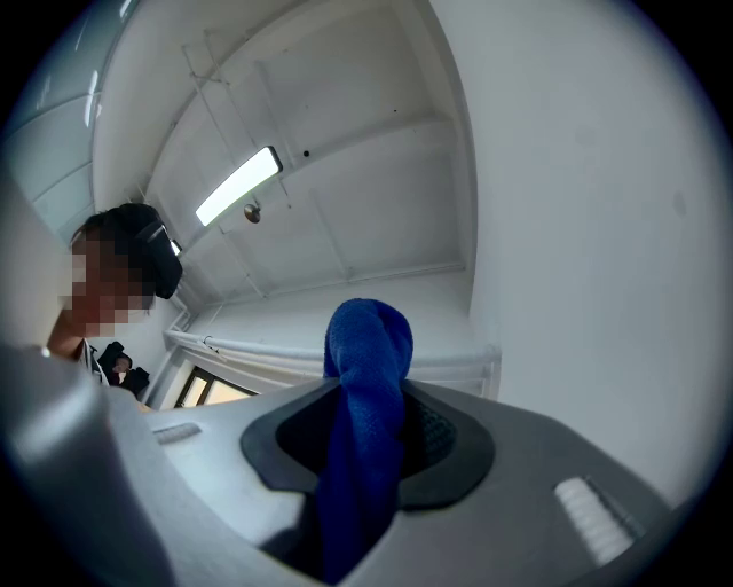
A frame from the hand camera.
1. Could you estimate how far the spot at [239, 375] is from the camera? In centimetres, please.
189.1cm
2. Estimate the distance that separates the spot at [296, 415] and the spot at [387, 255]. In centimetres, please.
197.6cm
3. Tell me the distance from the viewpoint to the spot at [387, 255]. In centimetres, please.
195.1cm
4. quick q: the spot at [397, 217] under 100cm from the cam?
no
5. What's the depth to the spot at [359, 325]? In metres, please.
0.101m
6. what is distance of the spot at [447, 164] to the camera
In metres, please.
1.238m
